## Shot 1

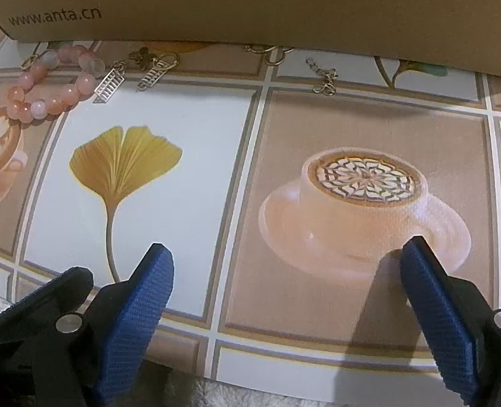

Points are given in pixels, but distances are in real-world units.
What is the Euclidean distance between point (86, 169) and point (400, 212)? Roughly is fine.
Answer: 13 cm.
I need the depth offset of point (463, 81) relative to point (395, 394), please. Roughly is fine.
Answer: 3 cm.
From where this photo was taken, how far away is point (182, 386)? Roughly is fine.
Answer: 12 cm.
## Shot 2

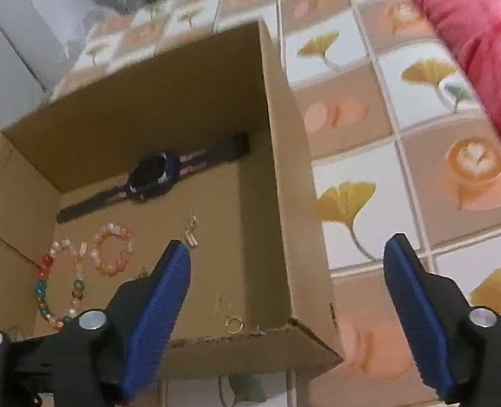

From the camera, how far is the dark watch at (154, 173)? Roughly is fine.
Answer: 34 cm.
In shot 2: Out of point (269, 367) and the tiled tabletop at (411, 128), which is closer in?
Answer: Point (269, 367).
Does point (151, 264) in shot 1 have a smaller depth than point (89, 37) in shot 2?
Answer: Yes.
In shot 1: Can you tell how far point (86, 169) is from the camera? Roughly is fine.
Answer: 15 cm.
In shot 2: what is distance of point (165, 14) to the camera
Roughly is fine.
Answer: 59 cm.
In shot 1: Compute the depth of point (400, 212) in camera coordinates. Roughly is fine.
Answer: 12 cm.
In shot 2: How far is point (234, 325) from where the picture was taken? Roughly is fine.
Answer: 25 cm.
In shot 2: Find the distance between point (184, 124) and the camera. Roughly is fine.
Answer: 33 cm.
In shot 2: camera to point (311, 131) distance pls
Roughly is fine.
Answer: 32 cm.
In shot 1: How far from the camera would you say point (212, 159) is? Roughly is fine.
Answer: 14 cm.
